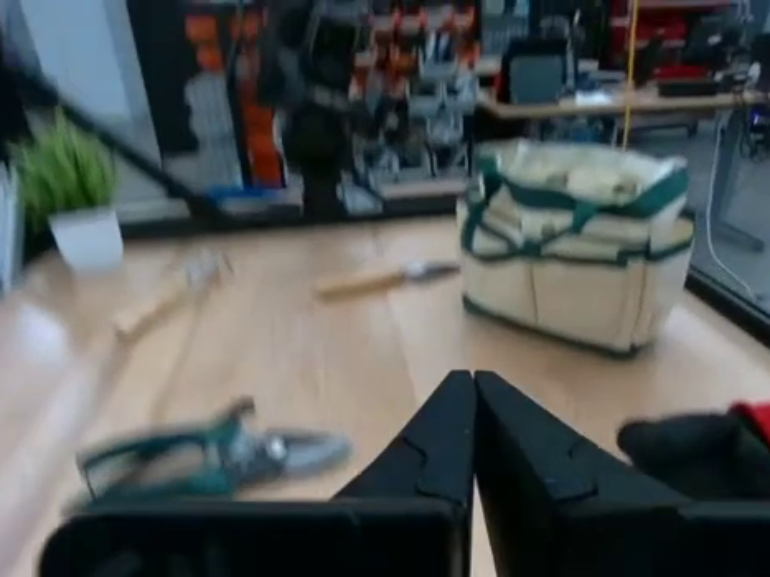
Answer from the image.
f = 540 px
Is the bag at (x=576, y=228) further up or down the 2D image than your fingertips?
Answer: up
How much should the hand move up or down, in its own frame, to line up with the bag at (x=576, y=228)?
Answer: down: 1.2 inches
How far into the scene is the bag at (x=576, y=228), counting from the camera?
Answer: about 14.9 inches
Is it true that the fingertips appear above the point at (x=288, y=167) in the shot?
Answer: no
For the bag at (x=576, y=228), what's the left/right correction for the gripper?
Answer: right: 4.0 inches
